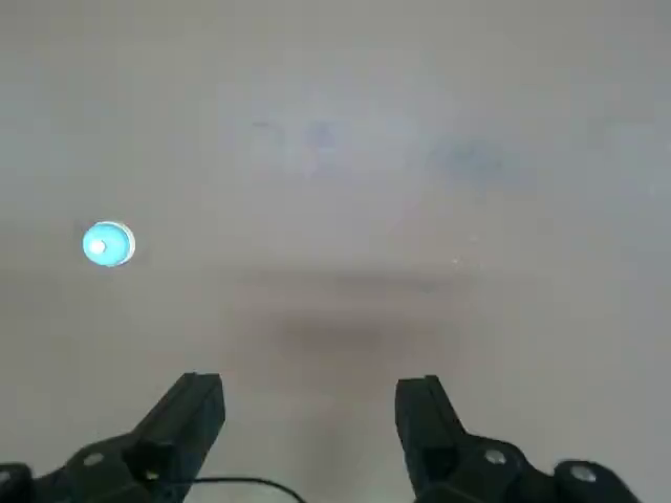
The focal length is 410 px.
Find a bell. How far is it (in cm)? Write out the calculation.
Location: (108, 244)
Opposite edges: (108, 221), (108, 266)
Span in pixels = 266 - 221 = 45 px
Real span ≈ 6.2 cm
Depth = focal length * real span / span in pixels = 410 * 6.2 / 45 = 56.5 cm
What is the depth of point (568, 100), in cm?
54.9
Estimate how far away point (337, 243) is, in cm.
57.7
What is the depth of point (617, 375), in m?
0.61
